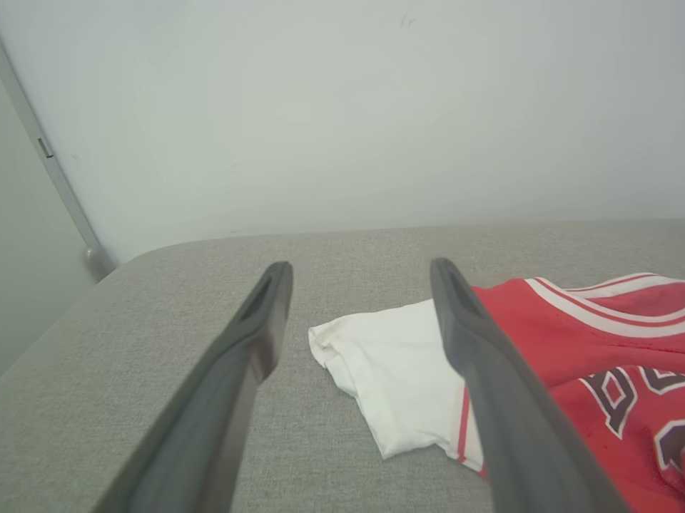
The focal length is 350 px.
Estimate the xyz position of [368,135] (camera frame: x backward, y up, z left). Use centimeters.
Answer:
(-58.7, 20.6, -4.4)

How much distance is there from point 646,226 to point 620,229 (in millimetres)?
34

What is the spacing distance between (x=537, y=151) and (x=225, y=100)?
534mm

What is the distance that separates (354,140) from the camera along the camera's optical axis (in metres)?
0.59

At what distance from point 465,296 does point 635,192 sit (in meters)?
0.73

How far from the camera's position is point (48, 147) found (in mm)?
650

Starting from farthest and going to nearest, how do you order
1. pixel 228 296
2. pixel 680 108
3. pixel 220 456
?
pixel 680 108
pixel 228 296
pixel 220 456

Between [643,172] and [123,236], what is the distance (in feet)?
3.34

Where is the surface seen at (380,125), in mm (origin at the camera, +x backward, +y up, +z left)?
(-576, 222, -64)

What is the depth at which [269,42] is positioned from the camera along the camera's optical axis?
0.53 m

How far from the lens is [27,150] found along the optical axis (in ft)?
2.01

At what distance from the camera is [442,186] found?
2.034ft

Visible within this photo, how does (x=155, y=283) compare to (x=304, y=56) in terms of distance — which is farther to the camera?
(x=304, y=56)

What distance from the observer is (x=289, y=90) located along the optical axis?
1.849 feet

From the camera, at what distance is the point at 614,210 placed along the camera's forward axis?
0.61 meters

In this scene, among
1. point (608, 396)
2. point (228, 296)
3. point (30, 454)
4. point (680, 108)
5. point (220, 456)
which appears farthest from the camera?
point (680, 108)

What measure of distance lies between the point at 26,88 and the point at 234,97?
0.36m

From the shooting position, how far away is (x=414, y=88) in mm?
540

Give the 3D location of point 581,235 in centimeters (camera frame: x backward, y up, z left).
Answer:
(-38.8, 2.5, -28.5)

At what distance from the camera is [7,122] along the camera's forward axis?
1.895 feet

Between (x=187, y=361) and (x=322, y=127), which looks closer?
(x=187, y=361)

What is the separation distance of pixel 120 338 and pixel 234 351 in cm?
32.0
